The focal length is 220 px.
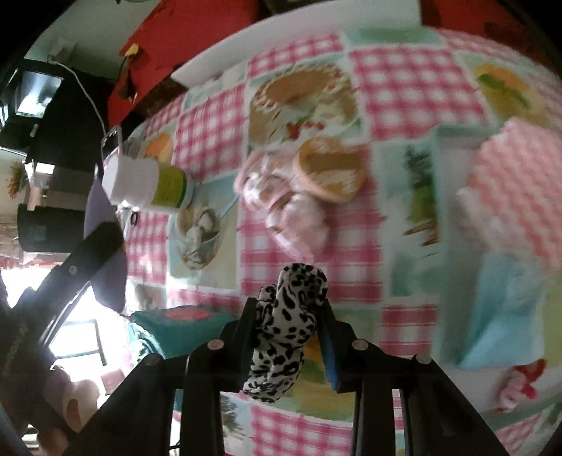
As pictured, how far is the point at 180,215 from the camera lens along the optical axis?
0.241 meters

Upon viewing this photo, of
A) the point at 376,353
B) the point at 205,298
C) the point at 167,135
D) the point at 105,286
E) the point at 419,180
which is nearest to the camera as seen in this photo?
the point at 376,353

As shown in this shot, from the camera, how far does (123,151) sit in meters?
0.306

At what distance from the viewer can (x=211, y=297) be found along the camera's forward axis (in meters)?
0.210

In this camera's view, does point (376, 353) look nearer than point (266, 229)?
Yes

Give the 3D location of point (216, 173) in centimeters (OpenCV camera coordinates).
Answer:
(-7.4, -8.0, 21.6)

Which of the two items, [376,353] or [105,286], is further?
[105,286]

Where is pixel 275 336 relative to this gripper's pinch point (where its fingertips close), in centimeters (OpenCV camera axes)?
(-0.5, 0.4, -3.7)

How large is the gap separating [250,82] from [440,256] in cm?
26.2

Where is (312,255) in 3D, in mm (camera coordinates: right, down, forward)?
(18, 6, 143)

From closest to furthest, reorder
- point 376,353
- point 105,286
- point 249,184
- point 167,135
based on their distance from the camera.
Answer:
point 376,353
point 105,286
point 249,184
point 167,135

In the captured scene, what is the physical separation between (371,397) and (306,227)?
10.9 centimetres

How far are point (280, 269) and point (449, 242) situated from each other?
133mm

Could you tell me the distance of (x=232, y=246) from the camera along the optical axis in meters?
0.201

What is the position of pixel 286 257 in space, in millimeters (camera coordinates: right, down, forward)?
(1, 8, 175)

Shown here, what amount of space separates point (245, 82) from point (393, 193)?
21.2cm

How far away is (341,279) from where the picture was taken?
154 mm

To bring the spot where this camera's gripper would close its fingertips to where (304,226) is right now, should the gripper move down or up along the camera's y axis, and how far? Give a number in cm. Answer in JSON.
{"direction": "up", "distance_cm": 5.0}

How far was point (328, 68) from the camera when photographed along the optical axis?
0.519 ft

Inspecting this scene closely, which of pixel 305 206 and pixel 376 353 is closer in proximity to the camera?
pixel 376 353

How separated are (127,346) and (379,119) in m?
0.512

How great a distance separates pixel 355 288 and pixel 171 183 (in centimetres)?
20.2

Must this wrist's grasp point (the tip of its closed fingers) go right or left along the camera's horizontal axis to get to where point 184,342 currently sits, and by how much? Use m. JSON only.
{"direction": "left", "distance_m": 0.072}

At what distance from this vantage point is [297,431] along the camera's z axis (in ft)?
0.527

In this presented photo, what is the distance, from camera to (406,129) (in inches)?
5.24

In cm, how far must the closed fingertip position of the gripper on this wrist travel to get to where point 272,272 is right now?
5.4

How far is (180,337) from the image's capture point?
13.1 cm
